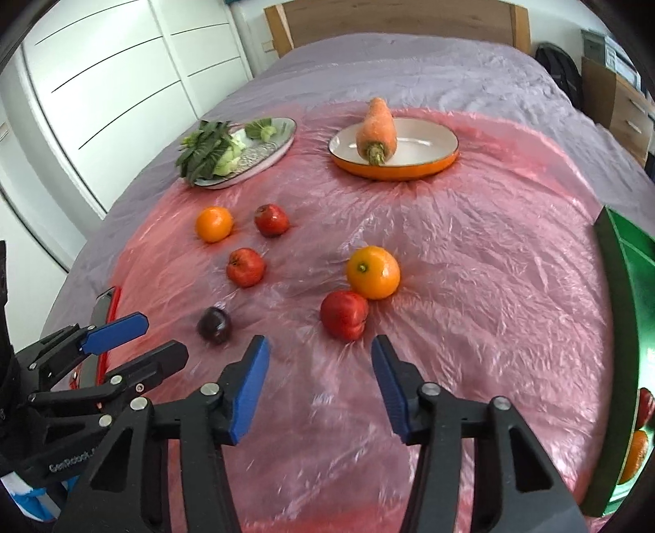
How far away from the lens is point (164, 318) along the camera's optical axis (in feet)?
0.655

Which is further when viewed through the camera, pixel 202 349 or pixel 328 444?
pixel 202 349

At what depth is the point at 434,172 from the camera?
0.237m

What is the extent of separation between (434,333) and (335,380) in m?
0.067

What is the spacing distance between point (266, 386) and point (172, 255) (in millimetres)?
192

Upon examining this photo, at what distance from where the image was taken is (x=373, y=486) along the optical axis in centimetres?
9.7

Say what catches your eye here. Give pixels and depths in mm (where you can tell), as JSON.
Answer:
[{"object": "orange", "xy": [373, 272], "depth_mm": 159}, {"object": "red apple", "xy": [344, 315], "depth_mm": 154}, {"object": "green tray", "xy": [614, 263]}]

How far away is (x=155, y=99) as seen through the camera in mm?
740

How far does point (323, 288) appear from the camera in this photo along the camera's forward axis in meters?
0.187

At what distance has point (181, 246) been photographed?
0.844 feet

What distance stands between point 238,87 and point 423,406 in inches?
70.53

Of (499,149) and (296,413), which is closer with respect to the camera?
(296,413)

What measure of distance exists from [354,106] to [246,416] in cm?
44.4

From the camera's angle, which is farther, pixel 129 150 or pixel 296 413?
pixel 129 150

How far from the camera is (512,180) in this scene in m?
0.202

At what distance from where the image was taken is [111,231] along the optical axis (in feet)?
1.188

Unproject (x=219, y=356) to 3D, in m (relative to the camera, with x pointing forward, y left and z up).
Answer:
(0.170, 0.075, -0.060)

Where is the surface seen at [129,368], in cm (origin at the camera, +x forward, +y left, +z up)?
(9.3, 9.5, -4.7)
